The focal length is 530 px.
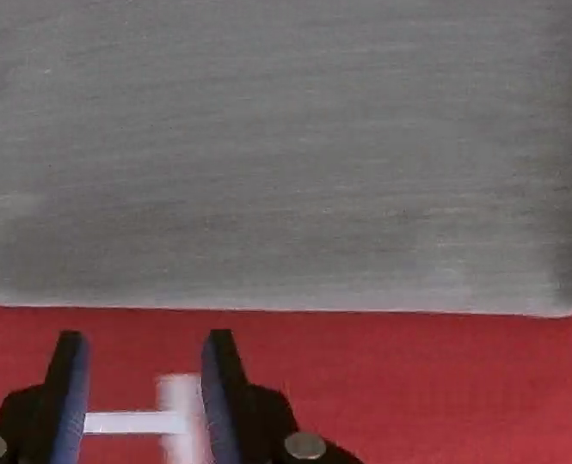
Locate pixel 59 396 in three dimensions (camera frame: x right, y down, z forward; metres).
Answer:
(-0.041, 0.031, 0.089)

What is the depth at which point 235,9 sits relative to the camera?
157mm

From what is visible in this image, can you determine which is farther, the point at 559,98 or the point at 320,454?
the point at 559,98

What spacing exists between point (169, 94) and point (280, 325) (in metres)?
0.077

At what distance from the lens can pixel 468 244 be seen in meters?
0.150

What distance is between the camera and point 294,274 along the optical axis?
15.1 cm

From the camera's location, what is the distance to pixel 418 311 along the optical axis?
150 millimetres

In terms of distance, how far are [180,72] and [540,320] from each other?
5.33 inches

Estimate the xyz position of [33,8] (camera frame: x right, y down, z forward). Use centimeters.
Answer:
(-8.6, -8.1, 16.0)

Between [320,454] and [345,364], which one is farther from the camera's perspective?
[345,364]

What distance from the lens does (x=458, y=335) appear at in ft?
0.493

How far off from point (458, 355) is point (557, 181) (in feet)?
0.197

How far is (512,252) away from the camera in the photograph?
0.491 feet

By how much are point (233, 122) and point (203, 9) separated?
0.131 feet

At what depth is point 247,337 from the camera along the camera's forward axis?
0.151 m

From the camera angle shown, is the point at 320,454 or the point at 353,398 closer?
the point at 320,454

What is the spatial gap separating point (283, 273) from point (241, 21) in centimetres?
7.8

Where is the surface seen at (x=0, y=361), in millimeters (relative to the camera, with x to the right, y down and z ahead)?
(-92, 45, 153)

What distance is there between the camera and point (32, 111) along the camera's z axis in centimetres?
15.7

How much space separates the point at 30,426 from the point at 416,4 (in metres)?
0.157

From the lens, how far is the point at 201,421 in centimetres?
15.0
